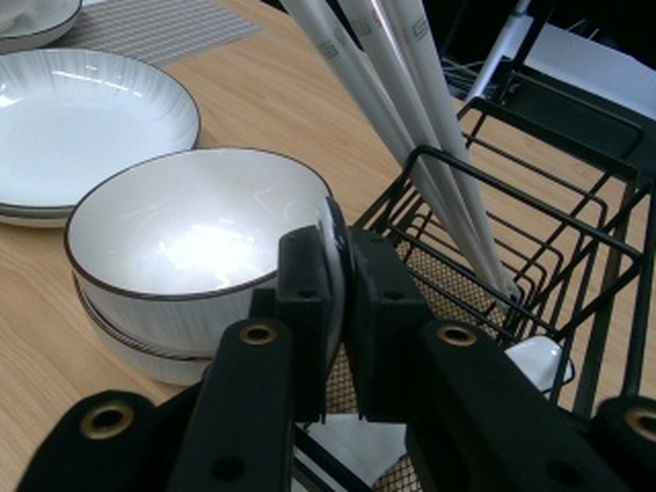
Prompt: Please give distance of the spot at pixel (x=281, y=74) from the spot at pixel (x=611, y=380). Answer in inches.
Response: 15.4 in

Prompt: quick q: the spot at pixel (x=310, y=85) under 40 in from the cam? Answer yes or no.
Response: yes

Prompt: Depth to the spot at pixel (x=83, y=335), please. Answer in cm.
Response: 22.9 cm

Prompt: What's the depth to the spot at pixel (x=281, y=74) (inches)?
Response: 18.5 in

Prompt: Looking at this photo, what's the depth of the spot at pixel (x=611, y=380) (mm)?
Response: 300 mm

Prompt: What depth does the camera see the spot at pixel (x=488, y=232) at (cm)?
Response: 19.2 cm

